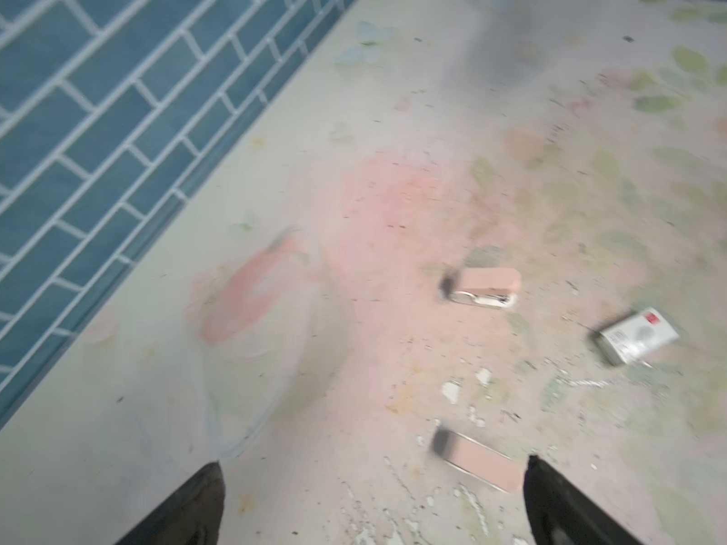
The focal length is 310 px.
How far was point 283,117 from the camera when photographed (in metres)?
0.526

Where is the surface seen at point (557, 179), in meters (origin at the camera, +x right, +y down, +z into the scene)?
(0.241, -0.105, 0.379)

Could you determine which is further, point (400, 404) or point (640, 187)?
point (640, 187)

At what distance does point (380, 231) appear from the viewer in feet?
1.304

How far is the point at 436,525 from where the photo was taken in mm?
255

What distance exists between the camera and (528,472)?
0.083 meters

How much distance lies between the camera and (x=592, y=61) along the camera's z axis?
1.472 ft

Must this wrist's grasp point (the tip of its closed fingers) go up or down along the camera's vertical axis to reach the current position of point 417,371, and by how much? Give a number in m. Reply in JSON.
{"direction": "down", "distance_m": 0.041}

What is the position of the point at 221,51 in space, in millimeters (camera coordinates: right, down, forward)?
(-203, -295, 472)

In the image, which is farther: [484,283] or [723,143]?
[723,143]

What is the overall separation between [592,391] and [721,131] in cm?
34.1

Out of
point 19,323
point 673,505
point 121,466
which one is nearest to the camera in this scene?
point 673,505

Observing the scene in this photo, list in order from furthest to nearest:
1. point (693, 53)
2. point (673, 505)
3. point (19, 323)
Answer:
1. point (693, 53)
2. point (19, 323)
3. point (673, 505)

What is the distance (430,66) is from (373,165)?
200mm

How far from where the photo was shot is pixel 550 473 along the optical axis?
0.078 metres

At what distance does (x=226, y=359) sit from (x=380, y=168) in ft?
1.011

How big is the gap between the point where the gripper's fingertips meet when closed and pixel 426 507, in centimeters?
23.0

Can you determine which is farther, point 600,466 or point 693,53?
point 693,53

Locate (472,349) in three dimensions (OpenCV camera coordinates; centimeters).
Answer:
(11.5, 7.7, 31.3)

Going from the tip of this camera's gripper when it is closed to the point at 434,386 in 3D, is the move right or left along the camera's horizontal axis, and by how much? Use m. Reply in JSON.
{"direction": "right", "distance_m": 0.071}

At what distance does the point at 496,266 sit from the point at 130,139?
483 millimetres

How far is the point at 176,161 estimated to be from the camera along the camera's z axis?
0.477m

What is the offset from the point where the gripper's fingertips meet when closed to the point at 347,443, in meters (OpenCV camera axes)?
(-0.018, 0.104, 0.209)

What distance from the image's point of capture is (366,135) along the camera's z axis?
0.473 metres

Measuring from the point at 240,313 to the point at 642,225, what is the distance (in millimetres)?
477

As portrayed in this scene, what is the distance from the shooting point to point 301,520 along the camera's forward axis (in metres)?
0.277

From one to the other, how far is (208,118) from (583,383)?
1.923 feet
